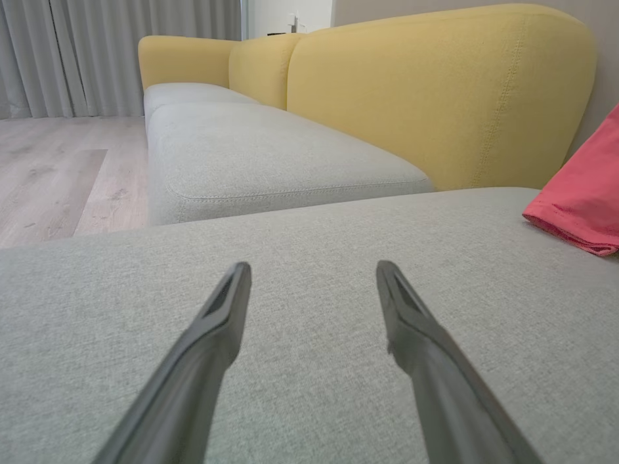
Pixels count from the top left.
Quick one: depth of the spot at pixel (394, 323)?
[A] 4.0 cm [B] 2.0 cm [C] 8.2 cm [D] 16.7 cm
[C] 8.2 cm
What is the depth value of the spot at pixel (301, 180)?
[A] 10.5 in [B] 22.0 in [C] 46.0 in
[B] 22.0 in
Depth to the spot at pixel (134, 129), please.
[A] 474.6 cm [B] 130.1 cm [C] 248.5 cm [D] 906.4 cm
[C] 248.5 cm
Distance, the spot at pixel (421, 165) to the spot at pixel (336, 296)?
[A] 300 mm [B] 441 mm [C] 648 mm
[C] 648 mm
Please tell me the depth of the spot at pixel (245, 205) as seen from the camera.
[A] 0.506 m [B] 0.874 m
[A] 0.506 m
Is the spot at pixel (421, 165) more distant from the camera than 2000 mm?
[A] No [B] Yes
[A] No
